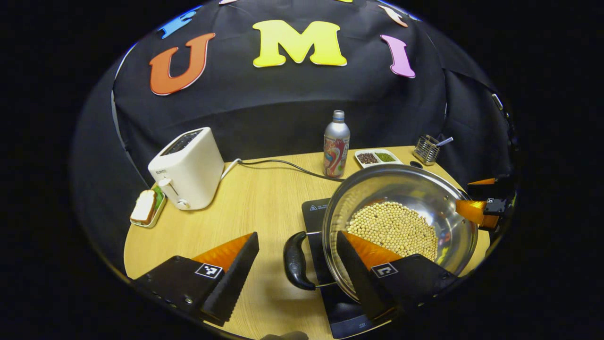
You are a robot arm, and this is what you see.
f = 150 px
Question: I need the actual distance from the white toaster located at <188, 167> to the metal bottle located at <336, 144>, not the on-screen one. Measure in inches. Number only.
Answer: 11.8

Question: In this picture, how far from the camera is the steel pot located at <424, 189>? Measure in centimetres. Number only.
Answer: 19.5

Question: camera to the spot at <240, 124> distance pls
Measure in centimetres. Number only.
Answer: 49.1

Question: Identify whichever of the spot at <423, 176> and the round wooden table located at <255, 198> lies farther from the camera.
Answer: round wooden table located at <255, 198>

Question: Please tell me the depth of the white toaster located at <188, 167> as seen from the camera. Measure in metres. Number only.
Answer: 0.224

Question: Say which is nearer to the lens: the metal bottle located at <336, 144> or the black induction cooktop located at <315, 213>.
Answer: black induction cooktop

